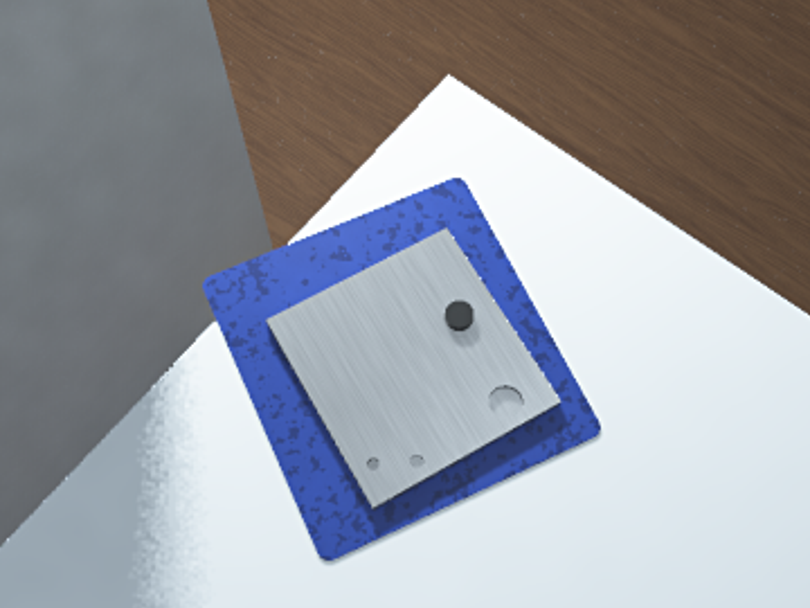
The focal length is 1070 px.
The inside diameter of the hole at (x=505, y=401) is 2.8 centimeters.
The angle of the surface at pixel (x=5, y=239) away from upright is 0 degrees.
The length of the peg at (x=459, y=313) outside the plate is 0.8 centimeters.
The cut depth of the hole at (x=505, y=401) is 0.6 centimeters.
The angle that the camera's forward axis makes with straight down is 24 degrees.
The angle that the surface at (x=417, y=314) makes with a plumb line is 90 degrees.
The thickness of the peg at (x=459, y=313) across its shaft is 2.4 centimeters.
